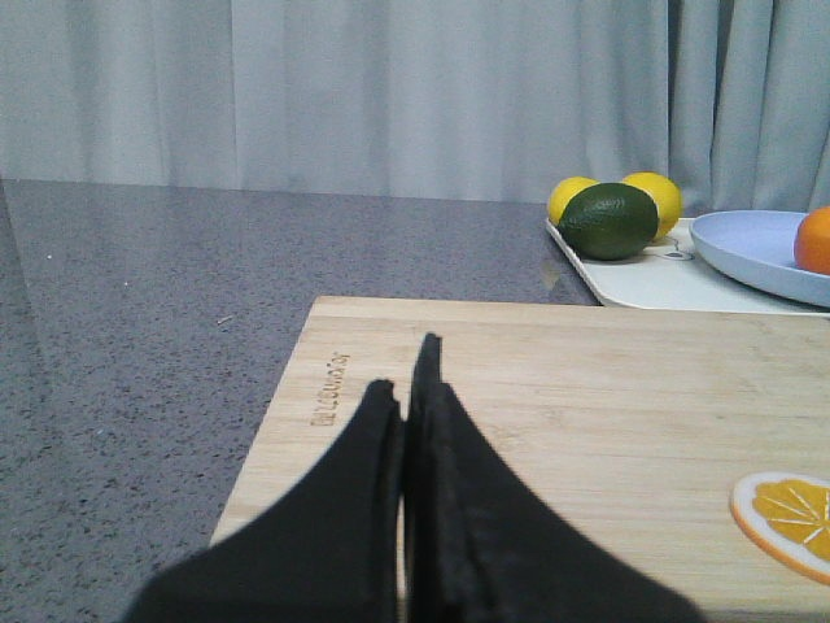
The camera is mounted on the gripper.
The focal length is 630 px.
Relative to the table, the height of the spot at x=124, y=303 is 0 mm.
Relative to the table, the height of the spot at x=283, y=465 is 16 mm.
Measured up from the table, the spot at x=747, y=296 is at 0 mm.
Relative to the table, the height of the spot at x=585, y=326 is 15 mm.
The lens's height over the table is 167 mm.
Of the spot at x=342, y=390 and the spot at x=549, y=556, the spot at x=549, y=556 is higher.
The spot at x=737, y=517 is 17 mm above the table.
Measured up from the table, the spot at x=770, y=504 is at 19 mm.
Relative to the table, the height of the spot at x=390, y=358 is 16 mm.
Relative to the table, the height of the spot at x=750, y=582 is 16 mm.
